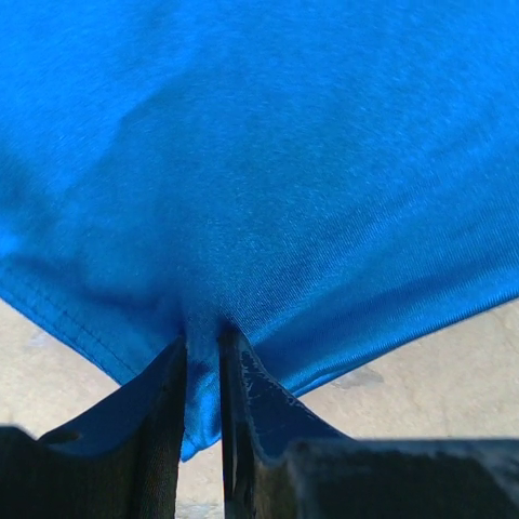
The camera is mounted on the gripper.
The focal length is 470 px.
My fingers vs the cloth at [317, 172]: how far apart, left to right? Measure in inches. -> 1.1 right
What's the forward offset of the cloth from the fingertips along the tool axis? Measure in inches. Just the number. -> 0.5
